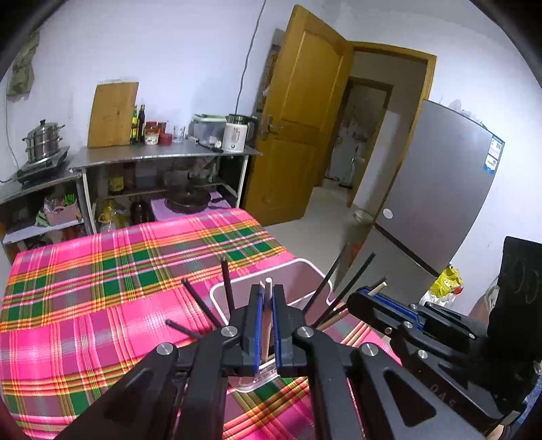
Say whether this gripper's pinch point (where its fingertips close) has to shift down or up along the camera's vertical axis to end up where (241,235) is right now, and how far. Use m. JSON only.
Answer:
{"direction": "up", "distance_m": 0.038}

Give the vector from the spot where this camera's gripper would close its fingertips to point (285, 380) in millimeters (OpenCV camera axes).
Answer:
(25, 184, 132)

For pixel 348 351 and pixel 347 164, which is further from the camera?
pixel 347 164

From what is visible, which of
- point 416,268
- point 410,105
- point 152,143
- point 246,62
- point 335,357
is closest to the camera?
point 335,357

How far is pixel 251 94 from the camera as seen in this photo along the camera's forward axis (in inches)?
56.74

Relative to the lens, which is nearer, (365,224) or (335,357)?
(335,357)

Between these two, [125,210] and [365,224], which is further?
[365,224]

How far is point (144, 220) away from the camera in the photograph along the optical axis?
1.38m

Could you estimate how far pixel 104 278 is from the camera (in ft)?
1.03

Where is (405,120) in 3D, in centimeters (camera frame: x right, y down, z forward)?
(178.0, -151.0, 195.4)

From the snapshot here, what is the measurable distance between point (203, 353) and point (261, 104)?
5.785 feet

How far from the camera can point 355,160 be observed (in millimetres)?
3489

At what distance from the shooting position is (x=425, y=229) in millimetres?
827

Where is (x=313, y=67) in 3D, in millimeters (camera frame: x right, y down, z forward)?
(345, -1308, 1188)

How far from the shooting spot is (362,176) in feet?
9.07

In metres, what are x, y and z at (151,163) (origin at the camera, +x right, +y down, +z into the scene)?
(-0.807, -0.504, 1.206)

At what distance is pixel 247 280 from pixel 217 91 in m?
1.59

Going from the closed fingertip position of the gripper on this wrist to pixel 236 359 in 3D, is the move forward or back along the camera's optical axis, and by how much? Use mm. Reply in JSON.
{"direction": "back", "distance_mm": 62}

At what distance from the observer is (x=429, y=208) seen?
2.593 ft

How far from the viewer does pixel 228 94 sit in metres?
1.34

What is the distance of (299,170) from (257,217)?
573mm

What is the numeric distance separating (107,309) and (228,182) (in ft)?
4.67

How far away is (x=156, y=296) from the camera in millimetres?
328

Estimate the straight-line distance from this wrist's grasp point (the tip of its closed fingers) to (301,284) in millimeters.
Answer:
183

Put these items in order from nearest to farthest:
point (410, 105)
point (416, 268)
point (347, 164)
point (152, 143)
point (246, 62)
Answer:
point (416, 268), point (152, 143), point (246, 62), point (410, 105), point (347, 164)

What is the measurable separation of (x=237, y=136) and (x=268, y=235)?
0.85 m

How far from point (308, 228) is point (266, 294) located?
6.856 ft
